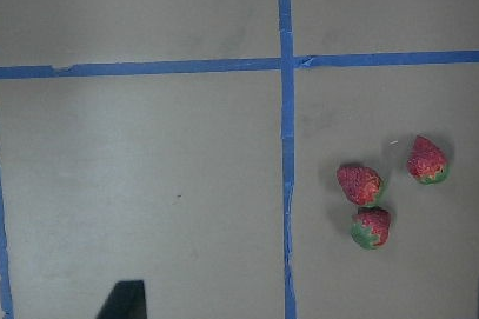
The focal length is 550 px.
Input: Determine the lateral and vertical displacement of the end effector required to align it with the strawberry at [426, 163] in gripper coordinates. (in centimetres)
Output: It's 11.1 cm right and 2.6 cm down in the gripper's frame.
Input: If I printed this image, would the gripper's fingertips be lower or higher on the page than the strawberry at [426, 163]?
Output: In the image, the gripper's fingertips appear lower than the strawberry at [426, 163].
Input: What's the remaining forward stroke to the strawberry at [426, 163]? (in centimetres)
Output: The strawberry at [426, 163] is 27.4 cm ahead.
